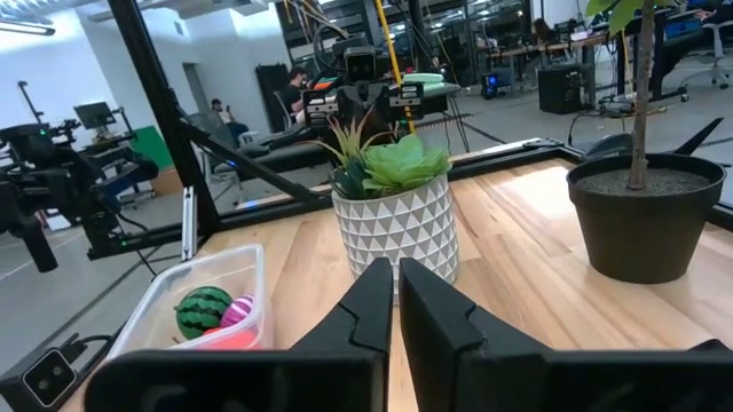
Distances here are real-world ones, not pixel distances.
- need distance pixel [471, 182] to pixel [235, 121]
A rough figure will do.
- about 471 centimeters
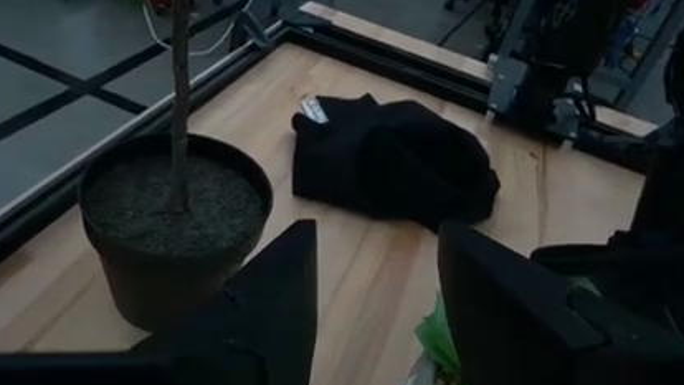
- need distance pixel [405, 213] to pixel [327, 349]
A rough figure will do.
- about 18 centimeters
